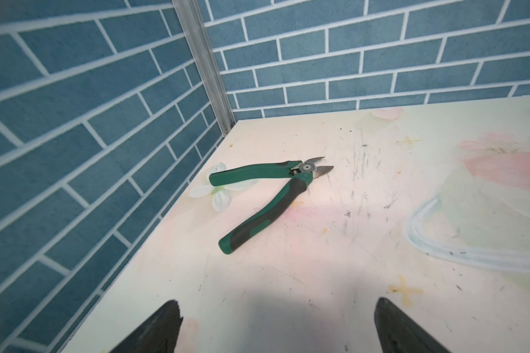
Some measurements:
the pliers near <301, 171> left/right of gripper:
Right
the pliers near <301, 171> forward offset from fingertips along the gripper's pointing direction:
188 millimeters
